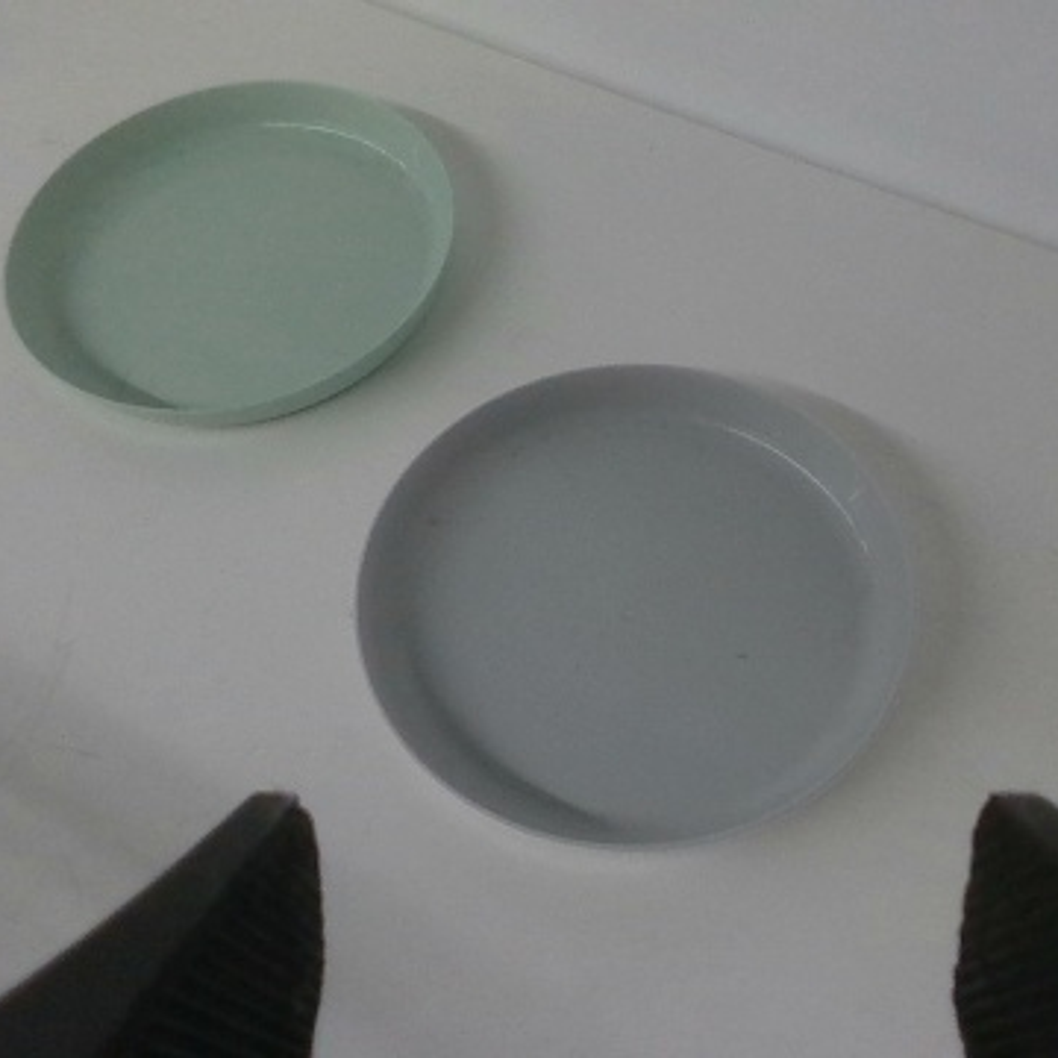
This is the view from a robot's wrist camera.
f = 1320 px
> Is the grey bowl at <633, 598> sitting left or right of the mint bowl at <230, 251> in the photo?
right
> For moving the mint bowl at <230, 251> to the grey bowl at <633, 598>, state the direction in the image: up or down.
down
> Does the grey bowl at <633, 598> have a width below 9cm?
nope
